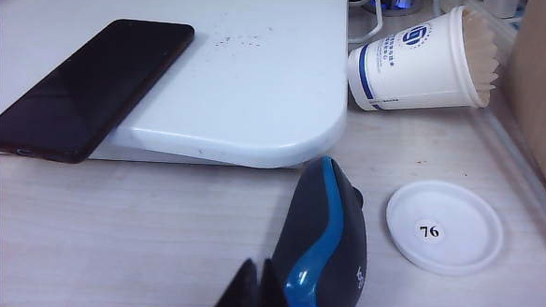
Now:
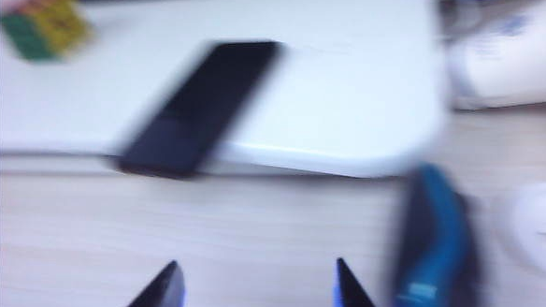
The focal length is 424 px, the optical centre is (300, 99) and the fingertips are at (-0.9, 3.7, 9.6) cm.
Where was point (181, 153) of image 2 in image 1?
[65, 134]
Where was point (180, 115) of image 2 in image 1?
[68, 94]
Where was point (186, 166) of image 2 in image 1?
[70, 148]
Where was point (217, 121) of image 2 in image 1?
[110, 102]
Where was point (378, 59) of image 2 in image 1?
[287, 55]
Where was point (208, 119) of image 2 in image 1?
[99, 99]
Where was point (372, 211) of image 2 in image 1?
[264, 202]
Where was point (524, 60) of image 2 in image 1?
[416, 67]
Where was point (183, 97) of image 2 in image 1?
[71, 74]
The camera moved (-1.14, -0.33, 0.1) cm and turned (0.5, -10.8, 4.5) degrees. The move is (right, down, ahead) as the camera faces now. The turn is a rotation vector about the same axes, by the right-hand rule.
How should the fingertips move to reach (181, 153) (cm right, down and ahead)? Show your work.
Same point in image 1: (65, 134)
Lens distortion: small
Without the rotation = (65, 134) rotated by (-0.5, 10.8, -4.5) degrees = (164, 149)
Parallax in x = 164 − 181 = -17 px
Pixels from centre = 164 − 300 = -136 px
Depth = (focal length × move right − pixels from centre × move ahead) ÷ parallax = (424 × (-1.14) − (-136) × 0.1) ÷ (-17) = (-483.36 − (-13.6)) ÷ (-17) = -469.76 ÷ (-17) = 27.6 cm
Right of the camera = (x − centre x) × depth ÷ focal length = (181 − 300) × 27.6 ÷ 424 = -7.7 cm
Down from the camera = (y − centre y) × depth ÷ focal length = (153 − 99) × 27.6 ÷ 424 = 3.5 cm
From the fingertips = (right, down, depth) − fingertips = (-7.7, 3.5, 27.6) − (-0.9, 3.7, 9.6) = (-6.8, -0.2, 18.0) cm
Between the fingers? no
